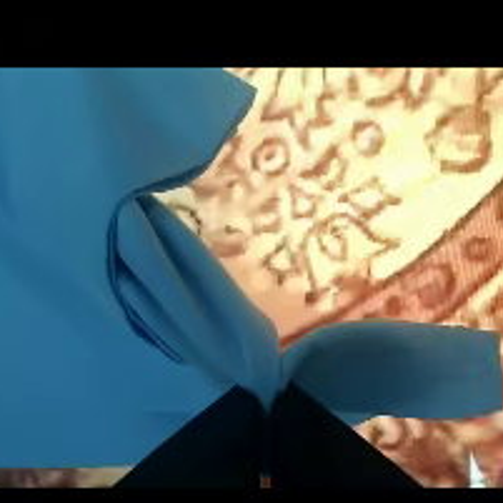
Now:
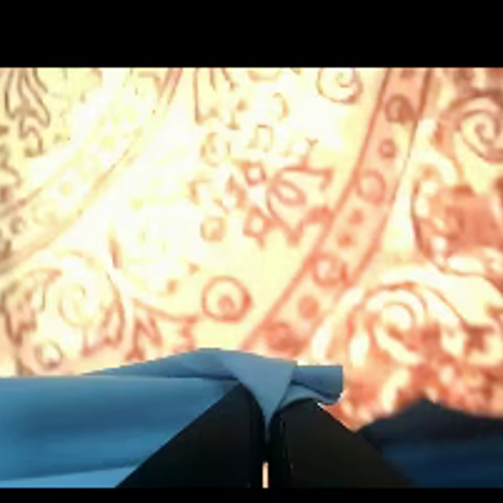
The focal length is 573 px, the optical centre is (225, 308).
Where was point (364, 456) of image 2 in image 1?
on the gripper
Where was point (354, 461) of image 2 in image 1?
on the gripper
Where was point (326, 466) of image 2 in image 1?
on the gripper
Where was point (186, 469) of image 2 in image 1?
on the gripper
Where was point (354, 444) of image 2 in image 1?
on the gripper
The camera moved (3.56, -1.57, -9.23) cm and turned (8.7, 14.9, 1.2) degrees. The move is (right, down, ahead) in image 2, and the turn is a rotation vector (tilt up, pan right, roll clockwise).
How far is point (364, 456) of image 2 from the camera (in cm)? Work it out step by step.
Same point in image 1: it moves with the camera, so can't triangulate
Estimated depth ~ 11.3 cm
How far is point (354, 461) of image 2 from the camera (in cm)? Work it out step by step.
Same point in image 1: it moves with the camera, so can't triangulate
Estimated depth ~ 10.9 cm
